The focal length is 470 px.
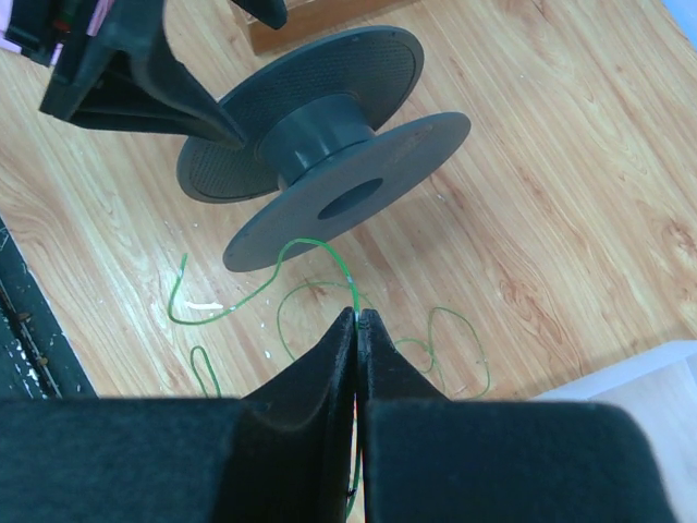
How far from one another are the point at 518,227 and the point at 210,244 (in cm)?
29.4

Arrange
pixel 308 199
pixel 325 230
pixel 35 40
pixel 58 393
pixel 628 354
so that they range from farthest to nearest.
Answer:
pixel 628 354 > pixel 58 393 > pixel 325 230 > pixel 308 199 > pixel 35 40

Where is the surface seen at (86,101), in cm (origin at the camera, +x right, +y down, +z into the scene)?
(-10.9, -6.7, 20.2)

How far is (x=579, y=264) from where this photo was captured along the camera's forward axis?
450 mm

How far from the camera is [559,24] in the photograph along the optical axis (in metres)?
0.491

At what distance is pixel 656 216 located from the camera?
1.517ft

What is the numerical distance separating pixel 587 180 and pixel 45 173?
518 millimetres

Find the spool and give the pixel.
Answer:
(326, 163)

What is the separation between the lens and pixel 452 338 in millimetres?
432

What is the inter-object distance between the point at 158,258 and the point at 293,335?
13.8 centimetres

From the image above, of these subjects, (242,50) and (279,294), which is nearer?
(279,294)

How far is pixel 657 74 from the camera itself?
488 millimetres

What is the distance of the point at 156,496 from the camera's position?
31 mm

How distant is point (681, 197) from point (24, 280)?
0.638 metres

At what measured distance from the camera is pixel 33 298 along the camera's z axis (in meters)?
0.421

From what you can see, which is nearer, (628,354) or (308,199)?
(308,199)

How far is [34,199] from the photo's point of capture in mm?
432

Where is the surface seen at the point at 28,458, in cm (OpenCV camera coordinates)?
(-2.1, 1.3, 3.3)
